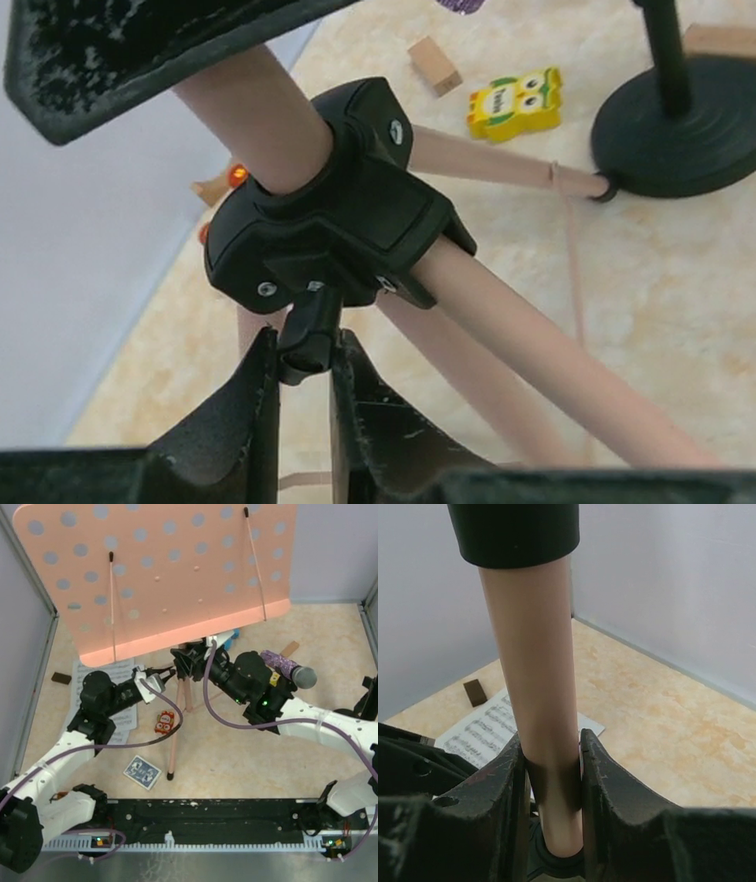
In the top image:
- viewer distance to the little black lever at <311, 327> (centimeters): 12.6
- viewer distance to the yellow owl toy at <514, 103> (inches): 18.6
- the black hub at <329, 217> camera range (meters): 0.120
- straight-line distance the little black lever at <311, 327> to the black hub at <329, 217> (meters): 0.023
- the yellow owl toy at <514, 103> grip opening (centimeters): 7.0
